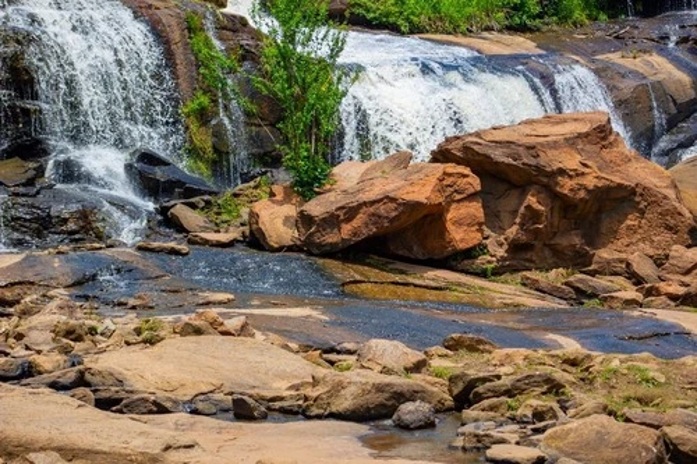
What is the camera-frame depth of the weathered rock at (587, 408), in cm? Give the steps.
Opposite edges: (567, 413), (607, 406)
True size parallel to the image plane ≈ 27.7 cm
Apparent size = √((607 - 567)² + (413 - 406)²) = 41 px
Focal length ≈ 2370 px
Distance = focal length · true size / apparent size = 2370 · 27.7 / 41 = 1601.2 cm
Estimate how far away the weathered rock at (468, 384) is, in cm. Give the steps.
Opposite edges: (456, 405), (499, 373)
True size parallel to the image plane ≈ 38.6 cm
Apparent size = √((499 - 456)² + (405 - 373)²) = 54 px
Distance = focal length · true size / apparent size = 2370 · 38.6 / 54 = 1694.1 cm
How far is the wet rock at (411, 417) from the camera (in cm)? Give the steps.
Opposite edges: (391, 418), (435, 413)
True size parallel to the image plane ≈ 29.5 cm
Apparent size = √((435 - 391)² + (418 - 413)²) = 44 px
Distance = focal length · true size / apparent size = 2370 · 29.5 / 44 = 1589.0 cm
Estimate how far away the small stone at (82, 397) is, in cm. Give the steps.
Opposite edges: (67, 392), (95, 404)
True size parallel to the image plane ≈ 19.6 cm
Apparent size = √((95 - 67)² + (404 - 392)²) = 30 px
Distance = focal length · true size / apparent size = 2370 · 19.6 / 30 = 1548.4 cm
